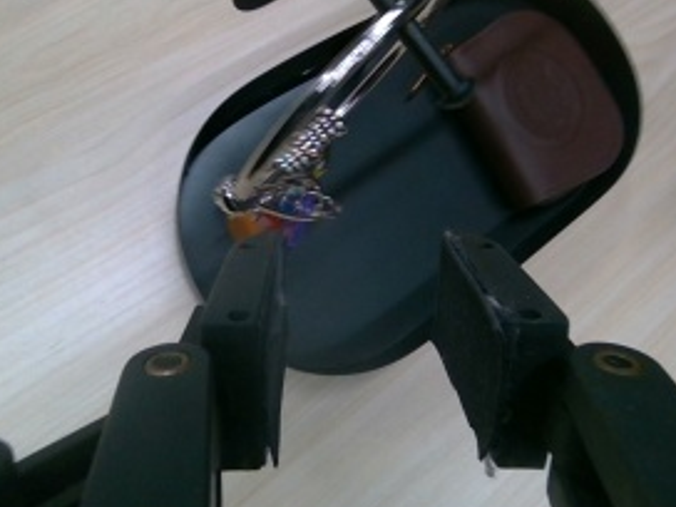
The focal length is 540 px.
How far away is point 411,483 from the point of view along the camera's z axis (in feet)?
0.925

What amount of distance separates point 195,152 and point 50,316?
10.3 cm

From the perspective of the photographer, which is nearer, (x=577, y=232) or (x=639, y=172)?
(x=577, y=232)

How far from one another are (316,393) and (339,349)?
0.025 metres

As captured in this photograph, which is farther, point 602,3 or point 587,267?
point 602,3

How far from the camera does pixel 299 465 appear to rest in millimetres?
266

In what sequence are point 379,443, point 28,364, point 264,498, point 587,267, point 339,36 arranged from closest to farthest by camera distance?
point 28,364 → point 264,498 → point 379,443 → point 339,36 → point 587,267

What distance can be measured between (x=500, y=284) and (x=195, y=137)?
8.46 inches

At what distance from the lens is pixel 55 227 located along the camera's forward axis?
0.246 meters

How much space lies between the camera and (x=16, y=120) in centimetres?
24.7

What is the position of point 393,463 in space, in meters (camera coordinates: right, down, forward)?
(0.028, 0.108, 0.280)

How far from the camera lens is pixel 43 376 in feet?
0.773

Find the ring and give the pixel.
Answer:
(331,93)

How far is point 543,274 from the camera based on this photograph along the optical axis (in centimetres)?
32.6

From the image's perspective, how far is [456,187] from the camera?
0.315 meters

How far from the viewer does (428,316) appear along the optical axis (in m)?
0.298

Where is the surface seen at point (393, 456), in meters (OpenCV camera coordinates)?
(0.028, 0.104, 0.281)
